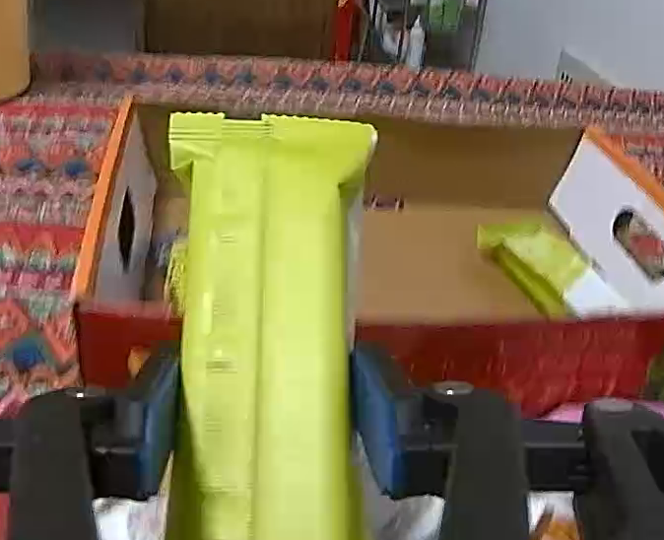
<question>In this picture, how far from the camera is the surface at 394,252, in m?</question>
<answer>roughly 0.470 meters</answer>
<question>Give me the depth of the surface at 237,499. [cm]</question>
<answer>roughly 12.6 centimeters</answer>
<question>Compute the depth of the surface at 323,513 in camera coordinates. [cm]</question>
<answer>roughly 12.6 centimeters</answer>
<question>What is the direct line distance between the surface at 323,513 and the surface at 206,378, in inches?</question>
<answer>roughly 1.4 inches</answer>
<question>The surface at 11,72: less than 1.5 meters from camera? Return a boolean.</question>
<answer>true</answer>
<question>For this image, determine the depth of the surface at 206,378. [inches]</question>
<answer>roughly 5.5 inches</answer>
